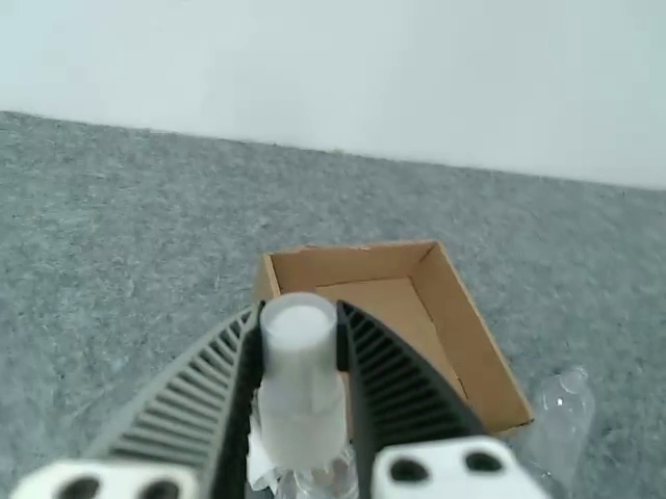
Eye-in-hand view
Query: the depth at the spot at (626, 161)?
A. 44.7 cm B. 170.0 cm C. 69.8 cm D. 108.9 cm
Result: C. 69.8 cm
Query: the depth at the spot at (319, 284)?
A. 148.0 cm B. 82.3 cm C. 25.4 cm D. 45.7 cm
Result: D. 45.7 cm
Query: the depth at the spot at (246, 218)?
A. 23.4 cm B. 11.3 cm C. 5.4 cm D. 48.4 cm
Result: D. 48.4 cm
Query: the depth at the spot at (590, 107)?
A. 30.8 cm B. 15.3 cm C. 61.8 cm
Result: C. 61.8 cm
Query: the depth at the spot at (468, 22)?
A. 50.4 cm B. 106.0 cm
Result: A. 50.4 cm
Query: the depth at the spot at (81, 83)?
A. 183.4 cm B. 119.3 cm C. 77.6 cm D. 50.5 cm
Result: D. 50.5 cm
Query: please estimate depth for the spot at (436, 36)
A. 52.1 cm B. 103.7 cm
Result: A. 52.1 cm
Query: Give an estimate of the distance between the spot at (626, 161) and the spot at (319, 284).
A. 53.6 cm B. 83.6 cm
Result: A. 53.6 cm
